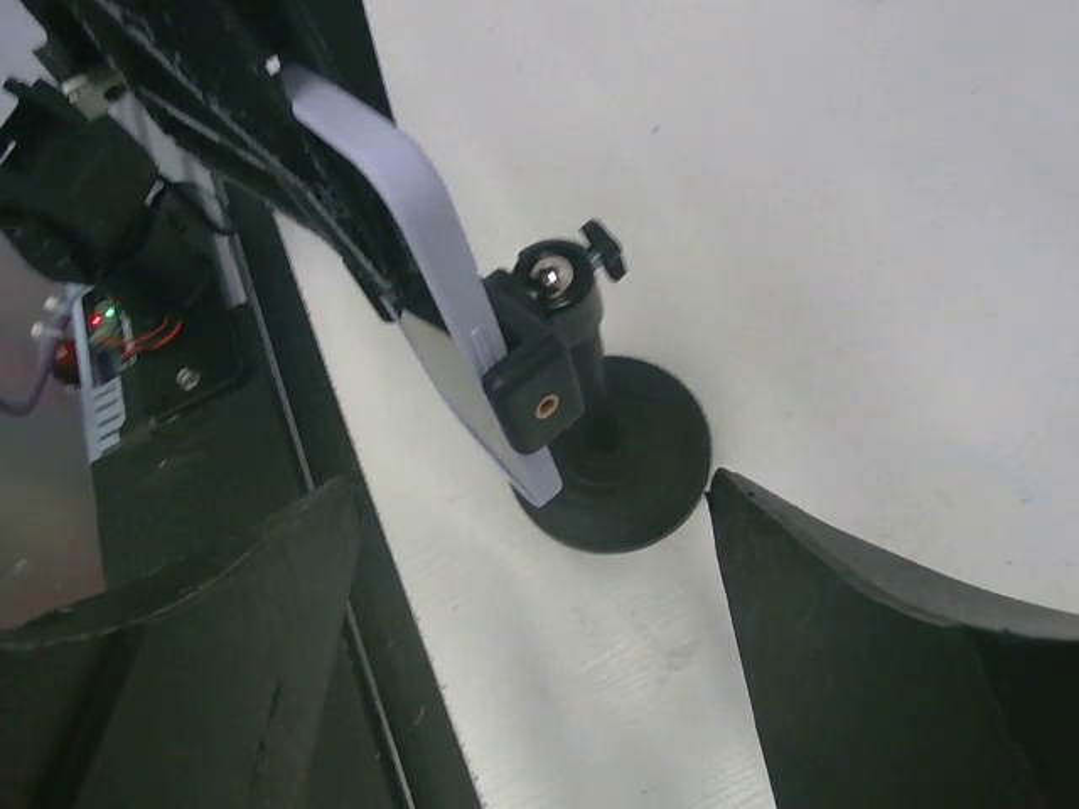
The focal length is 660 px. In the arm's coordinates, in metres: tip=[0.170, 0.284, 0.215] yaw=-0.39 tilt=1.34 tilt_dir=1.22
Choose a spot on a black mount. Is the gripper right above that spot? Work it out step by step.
Black mount: pixel (624, 428)
Where the gripper would land: (608, 622)
Error right in the picture ≈ 0.014 m
Error up in the picture ≈ 0.095 m
Picture right, in the arm's axes = (cos(yaw), sin(yaw)) = (cos(-0.39), sin(-0.39)) = (0.925, -0.380)
Picture up, in the arm's axes = (-sin(yaw), cos(yaw)) = (0.380, 0.925)
Move = error right × picture right + error up × picture up = 0.014 × (0.925, -0.380) + 0.095 × (0.380, 0.925) = (0.049, 0.083) m
Goal = tip + move = (0.170, 0.284) + (0.049, 0.083) = (0.219, 0.367) m
Length of the move = √(0.049² + 0.083²) = 0.096 m
Lined up (within 0.02 m)? 0.096 ≥ 0.02, so no
